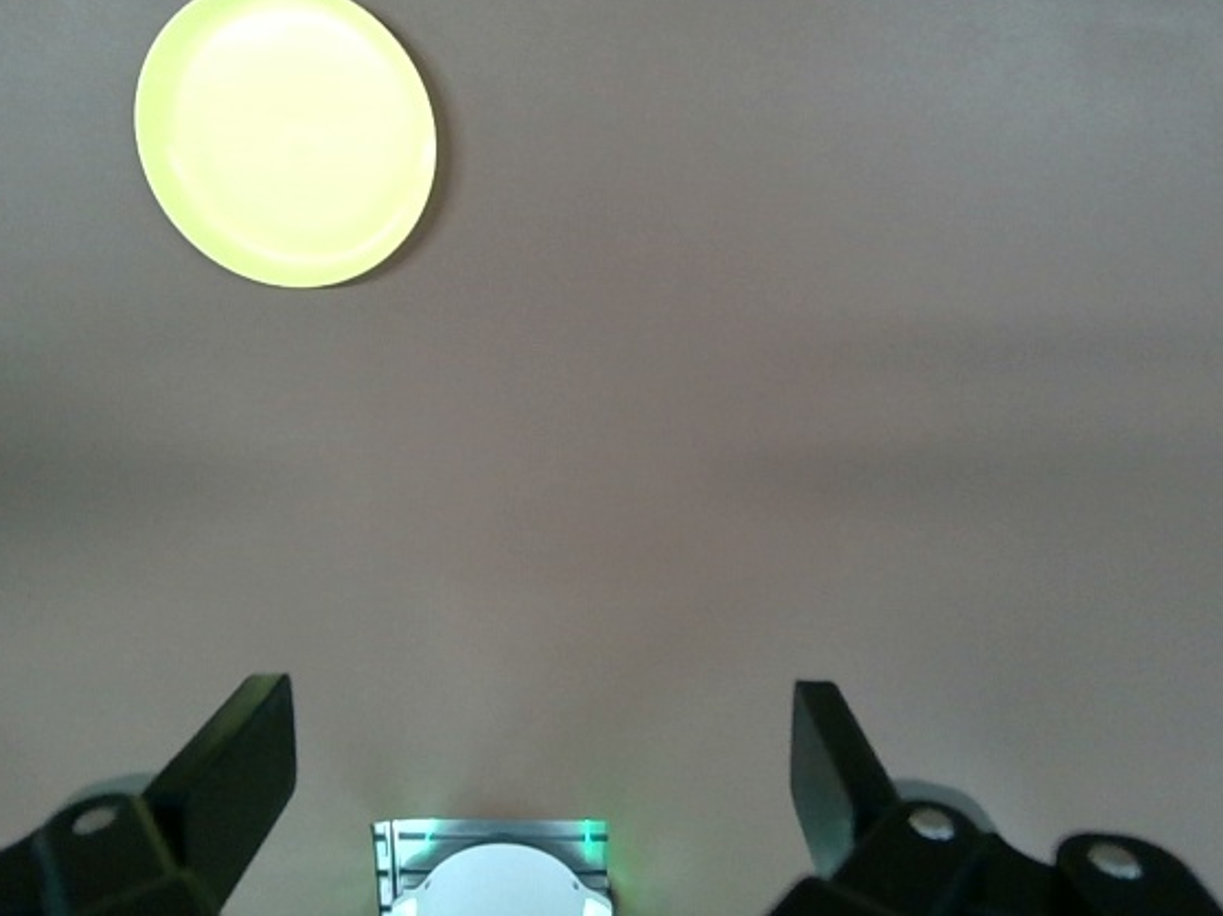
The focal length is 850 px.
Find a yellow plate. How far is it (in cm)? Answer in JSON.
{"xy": [283, 110], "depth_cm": 53.1}
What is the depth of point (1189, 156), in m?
0.558
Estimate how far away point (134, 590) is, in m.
0.636
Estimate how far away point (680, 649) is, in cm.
66.3
